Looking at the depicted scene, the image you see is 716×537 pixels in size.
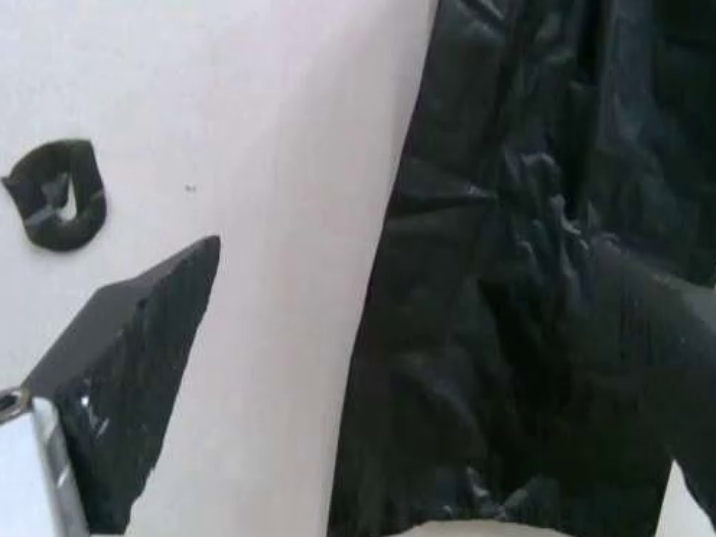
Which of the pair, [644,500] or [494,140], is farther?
[644,500]

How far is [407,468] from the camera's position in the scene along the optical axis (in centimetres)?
39.5

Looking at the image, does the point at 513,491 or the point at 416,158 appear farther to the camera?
the point at 513,491

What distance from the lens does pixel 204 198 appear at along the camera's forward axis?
1.237 feet

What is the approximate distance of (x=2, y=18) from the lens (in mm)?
336

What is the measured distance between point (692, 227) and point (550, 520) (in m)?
0.234

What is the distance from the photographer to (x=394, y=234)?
33.1 centimetres

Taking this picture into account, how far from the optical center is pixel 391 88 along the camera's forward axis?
1.253 feet

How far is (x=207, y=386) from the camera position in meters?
0.404

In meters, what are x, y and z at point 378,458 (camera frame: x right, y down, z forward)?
(0.017, 0.113, 0.378)

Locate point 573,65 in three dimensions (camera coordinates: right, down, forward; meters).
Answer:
(0.171, -0.120, 0.365)

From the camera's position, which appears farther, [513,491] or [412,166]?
[513,491]

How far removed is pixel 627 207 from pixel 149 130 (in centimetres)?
38.8

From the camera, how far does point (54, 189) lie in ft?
1.188

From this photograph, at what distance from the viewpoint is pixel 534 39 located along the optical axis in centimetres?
35.2

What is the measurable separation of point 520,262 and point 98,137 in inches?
13.51

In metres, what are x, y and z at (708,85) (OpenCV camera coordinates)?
(0.277, -0.108, 0.363)

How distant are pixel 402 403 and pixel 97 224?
26.3 centimetres

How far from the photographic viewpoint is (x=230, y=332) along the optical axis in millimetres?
399

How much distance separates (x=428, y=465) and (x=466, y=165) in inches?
7.64

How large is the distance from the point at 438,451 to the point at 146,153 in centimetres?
30.1
